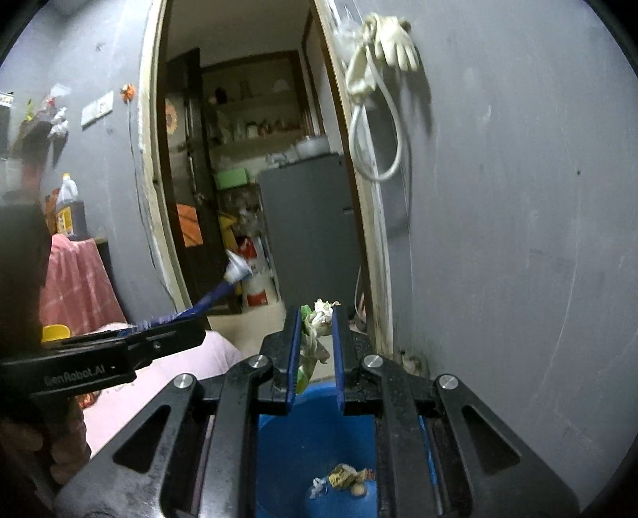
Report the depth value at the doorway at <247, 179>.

1.806 m

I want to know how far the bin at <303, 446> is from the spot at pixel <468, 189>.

0.638 m

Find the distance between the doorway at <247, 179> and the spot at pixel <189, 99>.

0.790 m

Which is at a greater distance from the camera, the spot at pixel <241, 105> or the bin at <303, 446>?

the spot at pixel <241, 105>

